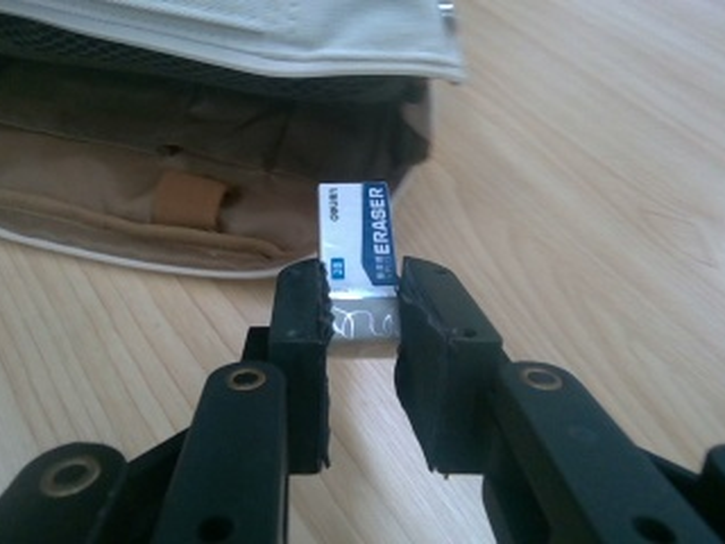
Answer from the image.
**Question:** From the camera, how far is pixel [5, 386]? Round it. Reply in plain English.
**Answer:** I'd say 0.15 metres.

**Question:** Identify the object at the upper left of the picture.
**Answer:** It is an open fabric pouch with a pale exterior and a brown lining.

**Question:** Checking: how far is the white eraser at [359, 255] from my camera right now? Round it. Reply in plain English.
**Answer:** The depth is 0.10 metres.

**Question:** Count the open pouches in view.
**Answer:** Just one

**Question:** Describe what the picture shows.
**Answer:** A black robotic gripper holds a small blue-and-white eraser near an open fabric pouch on a light wood-grain surface.

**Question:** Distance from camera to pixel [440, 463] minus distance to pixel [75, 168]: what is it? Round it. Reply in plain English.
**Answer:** Around -0.10 metres, I think.

